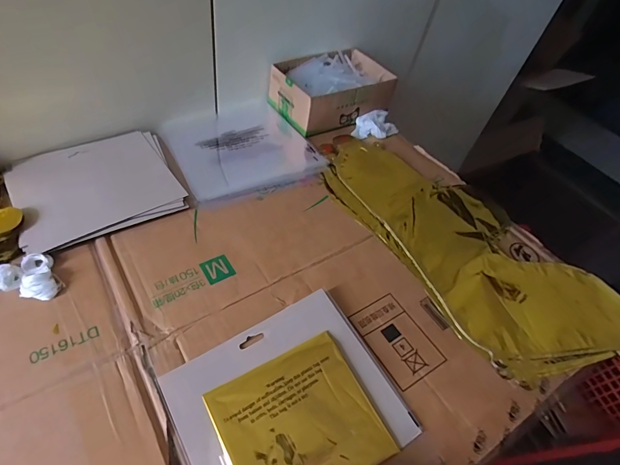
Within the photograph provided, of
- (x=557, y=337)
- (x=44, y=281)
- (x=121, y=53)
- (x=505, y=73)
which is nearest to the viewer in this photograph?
(x=44, y=281)

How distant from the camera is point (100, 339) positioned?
0.35m

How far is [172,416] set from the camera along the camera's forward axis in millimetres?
322

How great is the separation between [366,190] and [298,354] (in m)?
0.27

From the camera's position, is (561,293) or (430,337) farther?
(561,293)

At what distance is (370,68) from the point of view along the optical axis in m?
0.69

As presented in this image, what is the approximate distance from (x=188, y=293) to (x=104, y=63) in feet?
1.19

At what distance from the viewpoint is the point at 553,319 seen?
465mm

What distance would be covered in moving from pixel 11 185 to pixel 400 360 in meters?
0.54

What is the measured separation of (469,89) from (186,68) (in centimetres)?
110.2

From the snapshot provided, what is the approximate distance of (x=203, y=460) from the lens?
0.31 m

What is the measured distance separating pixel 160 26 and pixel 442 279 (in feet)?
1.69

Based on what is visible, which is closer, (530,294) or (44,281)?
(44,281)

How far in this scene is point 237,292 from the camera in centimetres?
41.2

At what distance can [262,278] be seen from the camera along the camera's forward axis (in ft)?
1.40

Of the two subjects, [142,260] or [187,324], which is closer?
[187,324]

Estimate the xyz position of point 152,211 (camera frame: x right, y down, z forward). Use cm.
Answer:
(-20.6, -2.8, 46.3)

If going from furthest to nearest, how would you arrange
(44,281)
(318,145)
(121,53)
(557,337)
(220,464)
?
(318,145), (121,53), (557,337), (44,281), (220,464)

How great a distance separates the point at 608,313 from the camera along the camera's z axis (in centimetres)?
48.8

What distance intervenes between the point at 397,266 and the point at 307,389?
199 mm

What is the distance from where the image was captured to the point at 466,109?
54.69 inches

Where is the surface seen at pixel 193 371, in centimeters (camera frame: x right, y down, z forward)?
(-11.2, 13.3, 34.3)

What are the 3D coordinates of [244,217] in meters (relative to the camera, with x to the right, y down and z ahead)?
(-0.089, -0.021, 0.492)
